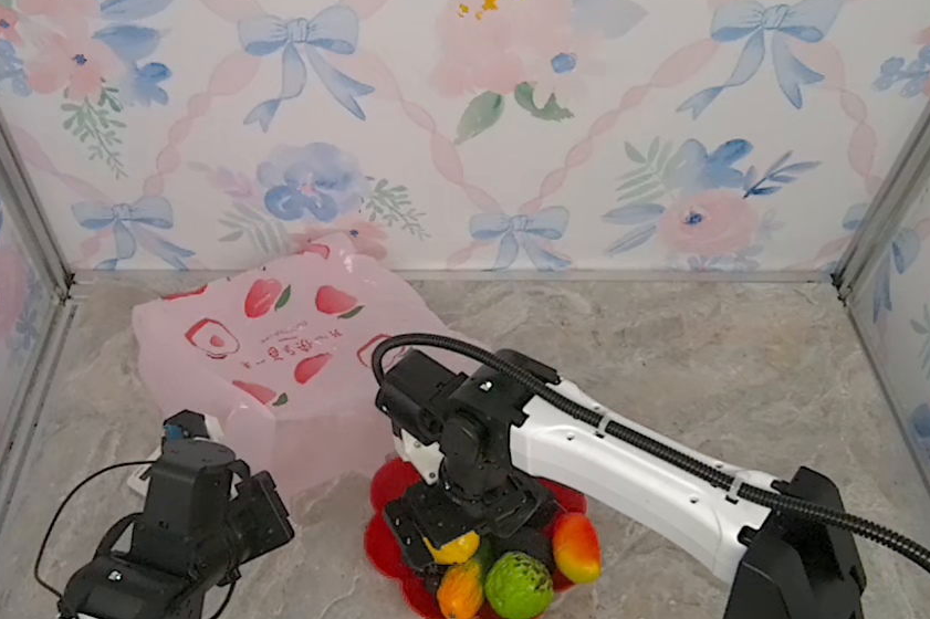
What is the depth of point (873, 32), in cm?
99.3
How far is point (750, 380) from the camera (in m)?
1.130
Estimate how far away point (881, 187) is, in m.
1.162
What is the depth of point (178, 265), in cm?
127.4
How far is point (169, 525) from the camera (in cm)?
61.5
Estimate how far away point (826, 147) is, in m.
1.126
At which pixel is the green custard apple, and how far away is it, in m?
(520, 589), 0.829 m
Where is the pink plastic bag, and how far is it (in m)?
(280, 355), 0.980 m
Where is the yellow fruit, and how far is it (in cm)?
(462, 548), 86.1 cm
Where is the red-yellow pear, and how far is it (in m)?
(578, 551), 0.875 m
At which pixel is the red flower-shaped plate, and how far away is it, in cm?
(384, 554), 91.9 cm
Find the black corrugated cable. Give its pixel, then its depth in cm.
(891, 522), 99.4 cm
